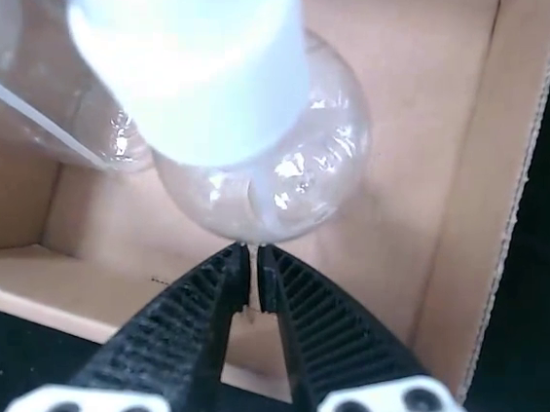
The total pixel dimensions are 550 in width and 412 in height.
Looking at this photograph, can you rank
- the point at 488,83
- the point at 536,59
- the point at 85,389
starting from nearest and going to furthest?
the point at 85,389
the point at 536,59
the point at 488,83

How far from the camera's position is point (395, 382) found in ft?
0.264

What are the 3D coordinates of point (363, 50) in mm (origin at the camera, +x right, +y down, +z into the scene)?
(33, -57, 162)

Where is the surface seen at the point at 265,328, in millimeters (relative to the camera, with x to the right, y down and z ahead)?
(-3, 43, 157)

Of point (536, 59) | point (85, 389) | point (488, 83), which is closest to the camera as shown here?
point (85, 389)

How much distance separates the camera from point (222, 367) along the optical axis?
0.346ft

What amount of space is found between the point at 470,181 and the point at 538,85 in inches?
1.51

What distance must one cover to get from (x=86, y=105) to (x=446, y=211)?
14.0cm

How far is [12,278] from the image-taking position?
132mm

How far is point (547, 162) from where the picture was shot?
155mm

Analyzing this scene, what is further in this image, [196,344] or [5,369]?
[5,369]

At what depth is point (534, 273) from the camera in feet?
0.506

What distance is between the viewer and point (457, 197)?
0.499 feet

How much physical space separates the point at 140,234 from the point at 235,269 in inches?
2.80

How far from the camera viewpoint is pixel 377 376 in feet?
0.272

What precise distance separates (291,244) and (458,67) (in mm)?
88

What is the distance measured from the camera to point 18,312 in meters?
0.119

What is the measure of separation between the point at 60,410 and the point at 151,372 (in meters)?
0.016

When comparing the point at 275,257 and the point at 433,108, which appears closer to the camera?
the point at 275,257

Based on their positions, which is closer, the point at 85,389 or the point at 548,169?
the point at 85,389

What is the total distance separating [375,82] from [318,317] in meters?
0.097

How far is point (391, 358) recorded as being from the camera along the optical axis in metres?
0.087

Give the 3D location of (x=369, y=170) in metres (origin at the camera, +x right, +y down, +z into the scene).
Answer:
(0.035, -0.013, 0.161)
